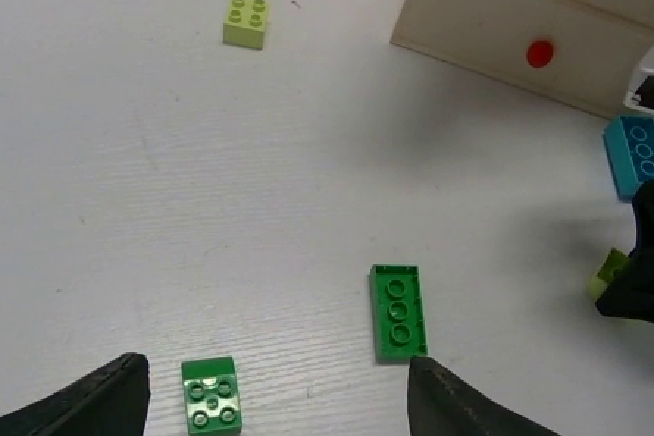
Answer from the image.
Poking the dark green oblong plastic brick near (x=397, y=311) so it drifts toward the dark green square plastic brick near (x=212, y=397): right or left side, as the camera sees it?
right
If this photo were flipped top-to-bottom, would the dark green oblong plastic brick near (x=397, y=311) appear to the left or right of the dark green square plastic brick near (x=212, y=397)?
right
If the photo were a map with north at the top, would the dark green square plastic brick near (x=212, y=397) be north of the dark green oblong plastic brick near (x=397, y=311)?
no
